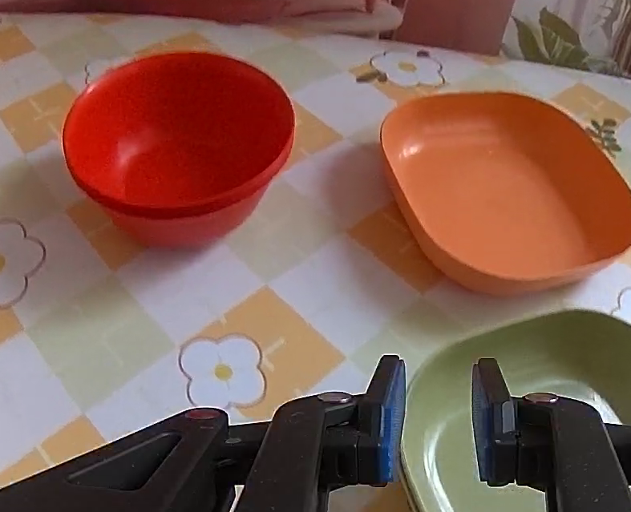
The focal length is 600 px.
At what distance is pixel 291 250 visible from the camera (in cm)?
32.0

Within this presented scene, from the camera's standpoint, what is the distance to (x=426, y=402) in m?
0.25

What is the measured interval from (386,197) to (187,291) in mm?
130

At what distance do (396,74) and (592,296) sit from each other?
0.22 m

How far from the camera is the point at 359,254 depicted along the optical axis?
0.32 meters

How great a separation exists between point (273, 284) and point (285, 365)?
0.05m

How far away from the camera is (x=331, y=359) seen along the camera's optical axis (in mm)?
282

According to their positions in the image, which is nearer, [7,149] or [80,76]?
[7,149]

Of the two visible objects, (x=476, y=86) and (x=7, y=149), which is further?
(x=476, y=86)

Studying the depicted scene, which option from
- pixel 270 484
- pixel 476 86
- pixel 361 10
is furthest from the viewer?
pixel 361 10

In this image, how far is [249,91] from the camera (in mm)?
319

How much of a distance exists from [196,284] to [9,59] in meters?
0.26

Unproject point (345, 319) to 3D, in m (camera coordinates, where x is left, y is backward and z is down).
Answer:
(-0.015, -0.296, 0.031)

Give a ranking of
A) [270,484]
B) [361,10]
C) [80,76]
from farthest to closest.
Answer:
[361,10]
[80,76]
[270,484]

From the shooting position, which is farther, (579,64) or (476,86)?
(579,64)

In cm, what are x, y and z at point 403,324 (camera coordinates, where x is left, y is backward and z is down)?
(-4.4, -29.7, 3.5)

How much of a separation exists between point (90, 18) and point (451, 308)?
1.217ft

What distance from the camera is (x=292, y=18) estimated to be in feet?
1.79

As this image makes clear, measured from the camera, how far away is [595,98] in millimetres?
448

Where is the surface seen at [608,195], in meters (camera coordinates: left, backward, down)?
(-0.180, -0.339, -0.037)

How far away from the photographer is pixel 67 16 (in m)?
0.45

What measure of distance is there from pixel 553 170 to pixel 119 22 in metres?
0.35

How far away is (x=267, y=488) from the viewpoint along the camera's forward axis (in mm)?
74
